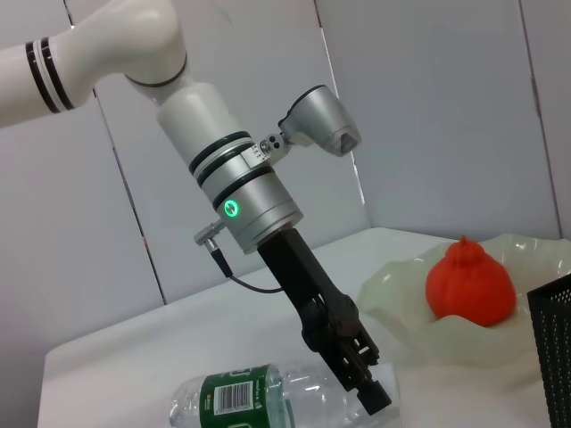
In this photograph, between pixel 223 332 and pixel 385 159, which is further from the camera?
pixel 385 159

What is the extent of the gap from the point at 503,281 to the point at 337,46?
58.0 cm

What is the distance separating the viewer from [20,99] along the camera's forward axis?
1.317 feet

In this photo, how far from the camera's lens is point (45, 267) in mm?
844

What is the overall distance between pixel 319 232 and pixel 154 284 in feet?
1.03

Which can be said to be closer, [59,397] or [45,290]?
[59,397]

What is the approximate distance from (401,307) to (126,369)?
35.6cm

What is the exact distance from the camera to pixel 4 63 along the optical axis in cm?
39.5

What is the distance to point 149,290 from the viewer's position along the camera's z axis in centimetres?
90.6

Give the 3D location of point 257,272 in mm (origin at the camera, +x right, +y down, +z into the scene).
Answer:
(-61, 102, 962)

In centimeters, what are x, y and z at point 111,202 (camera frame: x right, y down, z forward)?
(-29.0, -2.0, 87.2)

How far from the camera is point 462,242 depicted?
539mm

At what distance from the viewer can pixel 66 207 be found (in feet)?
2.78

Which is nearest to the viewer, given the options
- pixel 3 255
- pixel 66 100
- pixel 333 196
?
pixel 66 100

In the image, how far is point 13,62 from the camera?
396 millimetres

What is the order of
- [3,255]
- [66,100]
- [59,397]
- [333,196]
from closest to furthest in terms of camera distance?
[66,100] → [59,397] → [3,255] → [333,196]

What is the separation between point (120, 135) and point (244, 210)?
528 millimetres

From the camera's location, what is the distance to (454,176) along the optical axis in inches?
31.68

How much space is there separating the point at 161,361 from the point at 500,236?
1.410 feet

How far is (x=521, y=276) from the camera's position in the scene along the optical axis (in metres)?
0.56

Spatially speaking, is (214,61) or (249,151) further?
(214,61)

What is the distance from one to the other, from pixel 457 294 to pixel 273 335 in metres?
0.24

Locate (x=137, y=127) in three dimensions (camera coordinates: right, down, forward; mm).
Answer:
(-247, -141, 872)
